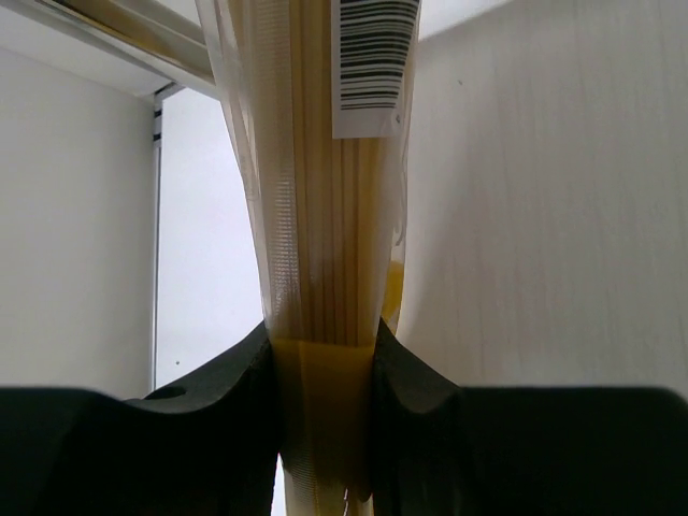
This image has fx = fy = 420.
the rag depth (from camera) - Rag not found
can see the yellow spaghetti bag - Yes
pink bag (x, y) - Not in the image
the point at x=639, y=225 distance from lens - 155 mm
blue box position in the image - Not in frame
